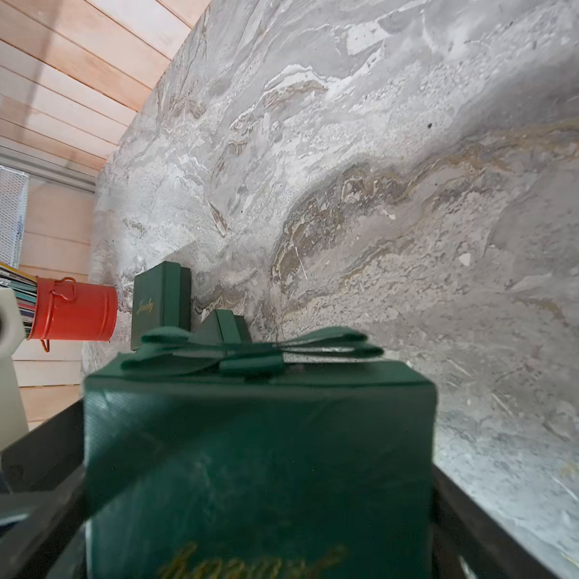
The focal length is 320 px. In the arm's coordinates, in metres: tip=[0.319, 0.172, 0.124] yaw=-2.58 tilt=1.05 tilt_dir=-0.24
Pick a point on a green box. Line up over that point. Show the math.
Green box: pixel (163, 284)
Going straight down, the gripper lands at: (430, 425)
Error right in the image ~ -0.239 m
Error up in the image ~ 0.101 m
Image right, in the arm's axes = (cos(yaw), sin(yaw)) = (cos(-2.58), sin(-2.58)) = (-0.846, -0.533)
Image up, in the arm's axes = (-sin(yaw), cos(yaw)) = (0.533, -0.846)
Move = error right * image right + error up * image up = -0.239 * (-0.846, -0.533) + 0.101 * (0.533, -0.846) = (0.256, 0.042) m
New position = tip + move = (0.319, 0.172) + (0.256, 0.042) = (0.575, 0.214) m
Distance to move = sqrt(0.256**2 + 0.042**2) = 0.259 m
Already lined up (within 0.02 m)? 0.259 >= 0.02, so no
